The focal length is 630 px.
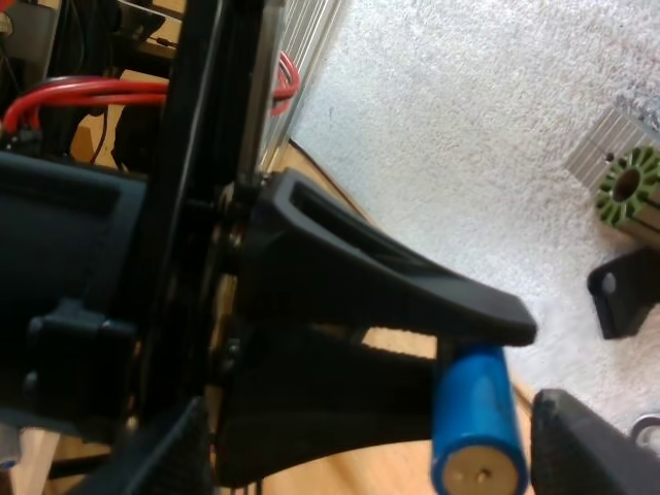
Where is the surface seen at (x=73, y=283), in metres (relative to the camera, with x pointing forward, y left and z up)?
(0.131, 0.055, -0.005)

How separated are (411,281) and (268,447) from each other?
5.9cm

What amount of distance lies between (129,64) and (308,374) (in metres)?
1.462

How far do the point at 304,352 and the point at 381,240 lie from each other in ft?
0.112

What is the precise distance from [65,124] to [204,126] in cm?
111.6

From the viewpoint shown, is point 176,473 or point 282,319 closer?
point 176,473

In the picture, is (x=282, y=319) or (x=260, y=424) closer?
(x=282, y=319)

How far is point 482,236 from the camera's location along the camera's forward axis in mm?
426

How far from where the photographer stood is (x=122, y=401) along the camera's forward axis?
13.0 cm

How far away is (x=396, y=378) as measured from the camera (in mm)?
162

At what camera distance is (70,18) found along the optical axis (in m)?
1.089

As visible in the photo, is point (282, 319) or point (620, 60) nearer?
point (282, 319)

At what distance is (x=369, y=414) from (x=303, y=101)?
48.1 centimetres

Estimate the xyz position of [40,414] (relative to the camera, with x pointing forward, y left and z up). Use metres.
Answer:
(0.130, 0.061, -0.032)

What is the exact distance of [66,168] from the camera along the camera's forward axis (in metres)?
0.136

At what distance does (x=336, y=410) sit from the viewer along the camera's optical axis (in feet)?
0.525

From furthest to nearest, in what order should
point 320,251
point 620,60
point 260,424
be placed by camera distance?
point 620,60, point 260,424, point 320,251

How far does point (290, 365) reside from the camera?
15.6 centimetres

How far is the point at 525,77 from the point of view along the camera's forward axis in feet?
1.328

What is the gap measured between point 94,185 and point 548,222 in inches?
12.16

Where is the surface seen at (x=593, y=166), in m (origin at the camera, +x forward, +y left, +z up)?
(0.335, -0.135, 0.048)

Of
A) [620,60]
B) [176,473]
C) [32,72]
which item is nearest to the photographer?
[176,473]

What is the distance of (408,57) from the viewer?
1.612 ft
